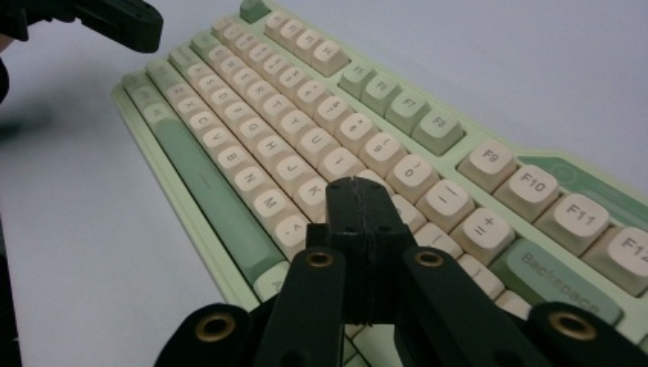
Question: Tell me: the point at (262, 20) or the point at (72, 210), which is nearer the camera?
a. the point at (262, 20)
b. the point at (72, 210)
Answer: b

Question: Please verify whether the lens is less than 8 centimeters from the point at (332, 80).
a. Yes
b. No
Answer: b

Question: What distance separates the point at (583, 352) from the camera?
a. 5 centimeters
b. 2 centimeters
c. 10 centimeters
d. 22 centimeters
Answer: a

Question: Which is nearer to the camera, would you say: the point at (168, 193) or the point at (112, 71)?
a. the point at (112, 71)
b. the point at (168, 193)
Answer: b

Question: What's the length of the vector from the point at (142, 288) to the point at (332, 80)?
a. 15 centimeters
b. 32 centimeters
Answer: a

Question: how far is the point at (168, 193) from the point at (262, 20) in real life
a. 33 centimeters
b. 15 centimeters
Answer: b

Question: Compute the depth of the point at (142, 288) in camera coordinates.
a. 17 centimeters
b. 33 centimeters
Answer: a

